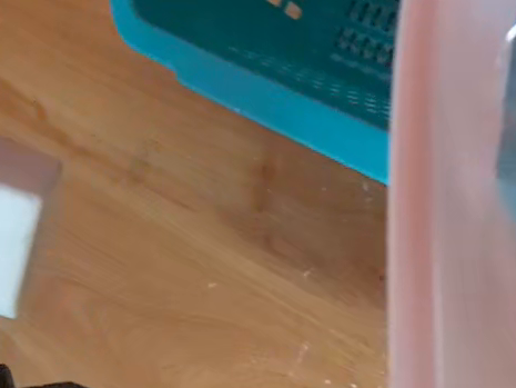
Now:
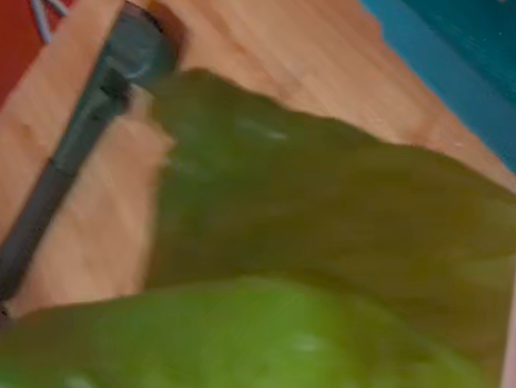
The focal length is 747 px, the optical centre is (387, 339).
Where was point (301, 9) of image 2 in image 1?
[128, 95]
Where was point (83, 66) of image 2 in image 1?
out of view
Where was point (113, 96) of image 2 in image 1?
out of view
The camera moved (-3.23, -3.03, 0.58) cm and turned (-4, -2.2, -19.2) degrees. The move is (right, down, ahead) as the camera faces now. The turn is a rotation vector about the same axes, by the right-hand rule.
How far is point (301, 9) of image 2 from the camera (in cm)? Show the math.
In image 1: (128, 95)
Lens distortion: small, but non-square pixels can throw off triangulation
Estimated depth ≈ 46.7 cm
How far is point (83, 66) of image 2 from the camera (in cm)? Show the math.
In image 1: out of view, so can't triangulate
Estimated depth ≈ 56.0 cm
